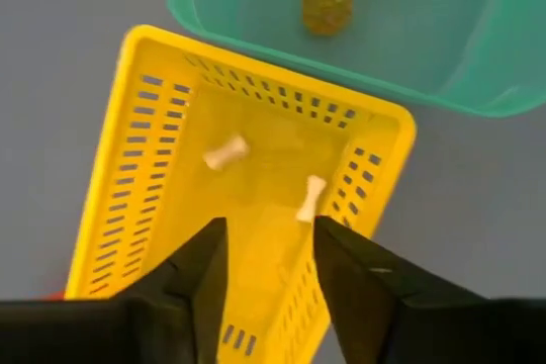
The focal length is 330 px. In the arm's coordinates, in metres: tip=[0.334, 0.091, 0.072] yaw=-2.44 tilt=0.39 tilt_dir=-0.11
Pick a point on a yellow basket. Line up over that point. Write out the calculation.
Yellow basket: pixel (196, 95)
Spot straight below the gripper: (292, 204)
Gap right in the picture ~ -0.053 m
Gap up in the picture ~ 0.060 m
Picture right, in the arm's axes = (cos(yaw), sin(yaw)) = (cos(-2.44), sin(-2.44)) = (-0.764, -0.645)
Picture up, in the arm's axes = (-sin(yaw), cos(yaw)) = (0.645, -0.764)
Move = gap right * picture right + gap up * picture up = -0.053 * (-0.764, -0.645) + 0.060 * (0.645, -0.764) = (0.079, -0.012) m
Target = tip + move = (0.334, 0.091) + (0.079, -0.012) = (0.413, 0.079) m
Length of the move = sqrt(0.079**2 + (-0.012)**2) = 0.080 m
Lined up already (within 0.02 m)? 0.080 >= 0.02, so no
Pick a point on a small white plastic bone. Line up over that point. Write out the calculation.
Small white plastic bone: pixel (315, 185)
Spot straight below the gripper: (292, 204)
Gap right in the picture ~ 0.013 m
Gap up in the picture ~ 0.012 m
Picture right, in the arm's axes = (cos(yaw), sin(yaw)) = (cos(-2.44), sin(-2.44)) = (-0.764, -0.645)
Picture up, in the arm's axes = (-sin(yaw), cos(yaw)) = (0.645, -0.764)
Move = gap right * picture right + gap up * picture up = 0.013 * (-0.764, -0.645) + 0.012 * (0.645, -0.764) = (-0.002, -0.018) m
Target = tip + move = (0.334, 0.091) + (-0.002, -0.018) = (0.332, 0.073) m
Length of the move = sqrt((-0.002)**2 + (-0.018)**2) = 0.018 m
Lined up already (within 0.02 m)? 0.018 < 0.02, so yes
